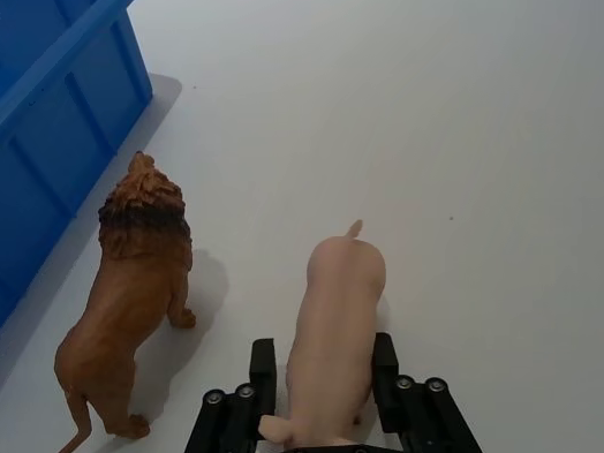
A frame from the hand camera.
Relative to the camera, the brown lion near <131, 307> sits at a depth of 0.15 m.
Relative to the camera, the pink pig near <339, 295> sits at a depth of 0.16 m.
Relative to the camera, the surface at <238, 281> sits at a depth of 0.21 m.
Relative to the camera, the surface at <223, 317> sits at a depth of 0.20 m.
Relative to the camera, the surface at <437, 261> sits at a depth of 0.21 m.
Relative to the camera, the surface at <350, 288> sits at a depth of 0.17 m.
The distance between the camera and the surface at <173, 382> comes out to 0.18 m.
